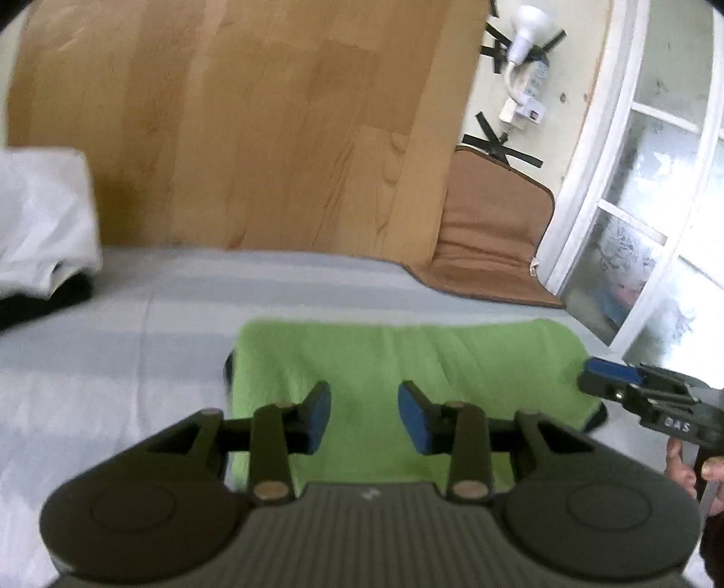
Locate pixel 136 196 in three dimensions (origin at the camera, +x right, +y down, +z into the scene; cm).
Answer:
(-35.1, -16.9, 39.7)

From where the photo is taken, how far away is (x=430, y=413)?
100mm

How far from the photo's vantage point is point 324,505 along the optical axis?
0.05 meters

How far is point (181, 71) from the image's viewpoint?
12.81 inches

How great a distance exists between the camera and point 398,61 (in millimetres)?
424

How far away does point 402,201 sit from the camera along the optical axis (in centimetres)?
56.0

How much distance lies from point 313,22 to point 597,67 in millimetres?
690

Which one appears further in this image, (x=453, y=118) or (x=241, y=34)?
(x=453, y=118)

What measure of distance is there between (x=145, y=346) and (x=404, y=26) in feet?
1.84

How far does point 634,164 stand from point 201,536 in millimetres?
894

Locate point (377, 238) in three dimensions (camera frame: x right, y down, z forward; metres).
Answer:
(0.015, -0.122, 0.583)

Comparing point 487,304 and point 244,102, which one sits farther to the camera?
point 487,304

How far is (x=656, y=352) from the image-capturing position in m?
0.52

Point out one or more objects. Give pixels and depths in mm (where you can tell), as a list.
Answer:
- green knit garment (407, 362)
- pale striped bed sheet (135, 362): 243 mm
- wooden board (248, 126): 413 mm

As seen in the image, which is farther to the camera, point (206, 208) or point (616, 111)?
point (616, 111)

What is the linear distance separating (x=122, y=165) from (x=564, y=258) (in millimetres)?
942

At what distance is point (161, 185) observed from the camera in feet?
1.34

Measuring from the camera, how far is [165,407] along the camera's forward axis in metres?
0.22
